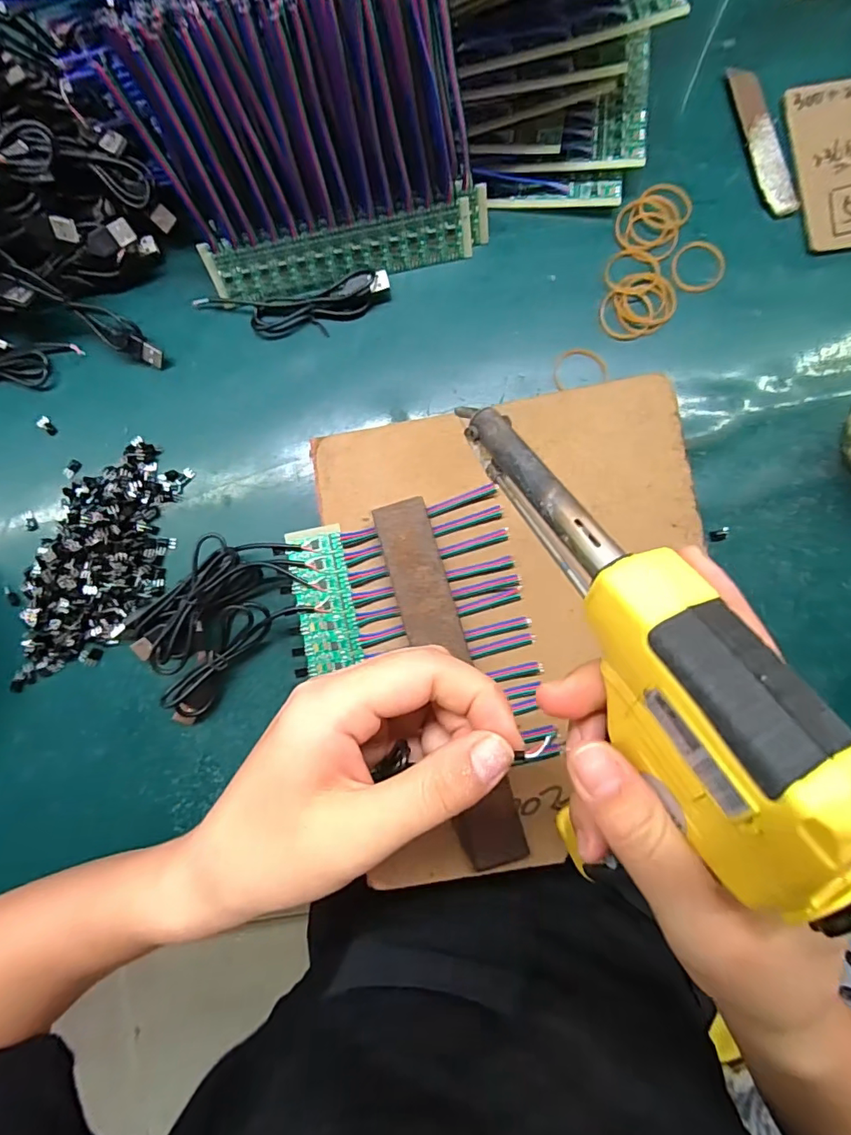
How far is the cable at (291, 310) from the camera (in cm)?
32.7
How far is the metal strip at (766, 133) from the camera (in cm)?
31.9
